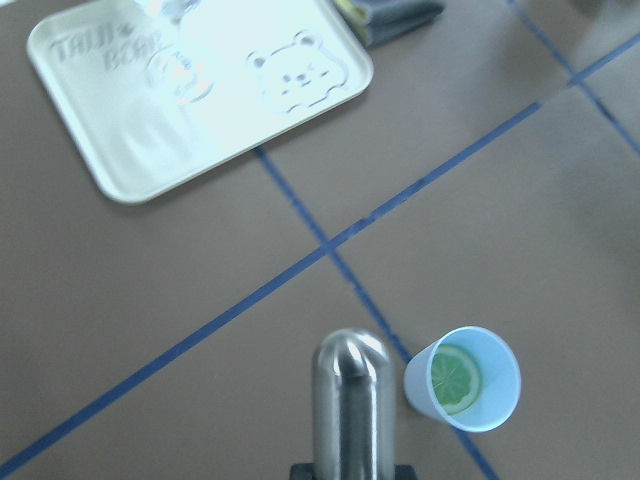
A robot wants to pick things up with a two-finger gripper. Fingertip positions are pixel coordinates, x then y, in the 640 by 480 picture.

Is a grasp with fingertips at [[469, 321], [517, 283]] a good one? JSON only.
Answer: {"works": false, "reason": "finger_hits_object"}

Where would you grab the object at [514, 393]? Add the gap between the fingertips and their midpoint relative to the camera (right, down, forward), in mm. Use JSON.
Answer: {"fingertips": [[437, 329], [447, 430]], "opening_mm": 90, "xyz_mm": [112, 125, 428]}

